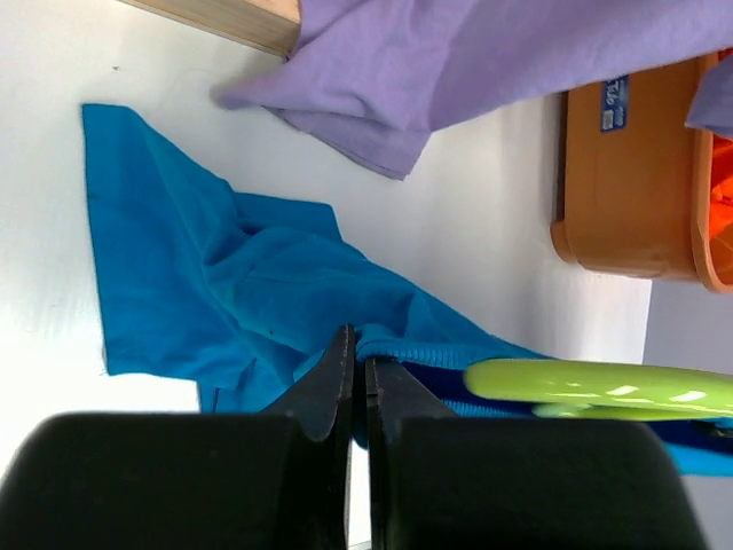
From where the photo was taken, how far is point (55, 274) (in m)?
0.257

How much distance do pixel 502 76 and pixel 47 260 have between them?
29.9 cm

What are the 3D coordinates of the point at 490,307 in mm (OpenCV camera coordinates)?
(134, 31, 487)

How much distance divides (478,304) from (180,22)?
0.360 meters

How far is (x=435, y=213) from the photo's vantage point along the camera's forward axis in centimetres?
43.0

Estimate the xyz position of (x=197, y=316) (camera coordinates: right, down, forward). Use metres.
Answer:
(-0.113, 0.025, 0.295)

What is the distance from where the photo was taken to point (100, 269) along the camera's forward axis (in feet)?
0.875

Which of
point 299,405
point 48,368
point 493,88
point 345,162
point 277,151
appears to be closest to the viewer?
point 299,405

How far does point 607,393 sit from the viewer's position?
0.347 ft

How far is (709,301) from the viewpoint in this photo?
0.728 metres

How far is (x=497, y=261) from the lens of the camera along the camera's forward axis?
49.0 cm

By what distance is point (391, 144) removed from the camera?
14.21 inches

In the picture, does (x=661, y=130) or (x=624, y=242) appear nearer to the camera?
(x=661, y=130)

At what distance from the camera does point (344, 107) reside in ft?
0.999

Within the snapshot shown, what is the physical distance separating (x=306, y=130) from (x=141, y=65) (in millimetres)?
115

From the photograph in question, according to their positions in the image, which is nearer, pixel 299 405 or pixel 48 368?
pixel 299 405

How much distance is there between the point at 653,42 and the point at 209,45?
0.271 m
